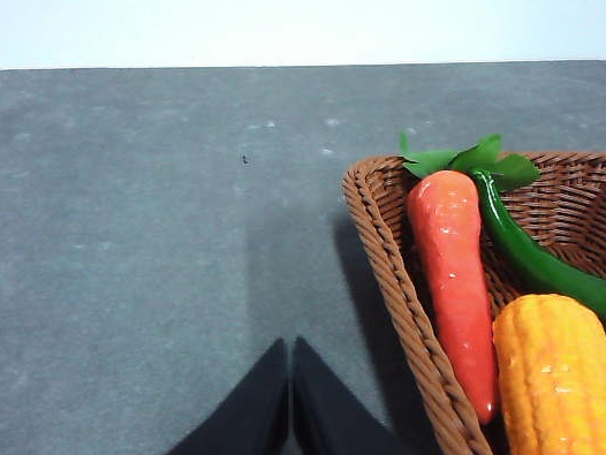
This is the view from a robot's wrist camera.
> I'd like the distance from the camera to the spot at (444, 70). Report lengths in cm. Round it. Use a full sentence.
From the lens, the spot at (444, 70) is about 72 cm away.
> What is the distance between the camera and the spot at (336, 312) in cm? Round it. Use a full sentence.
In this image, the depth of the spot at (336, 312) is roughly 31 cm.
> Need to know if the spot at (153, 157) is further from the camera than the spot at (220, 242).
Yes.
> Find the distance between the spot at (595, 206) and the camera. Report lengths in cm. Round it. Use a full sentence.
Measured from the camera, the spot at (595, 206) is 35 cm away.
> Estimate the distance between the camera and the spot at (531, 4). Report lengths in cm. Round it. Use a full sentence.
The range from the camera to the spot at (531, 4) is 72 cm.
> What's the depth of the spot at (0, 333) in this frame in cm? Round it. Use a full sentence.
In camera coordinates, the spot at (0, 333) has a depth of 29 cm.
> Straight-line distance, the spot at (336, 312) to the spot at (220, 242) in cm? Round it. Use a full sentence.
The segment joining the spot at (336, 312) and the spot at (220, 242) has a length of 11 cm.
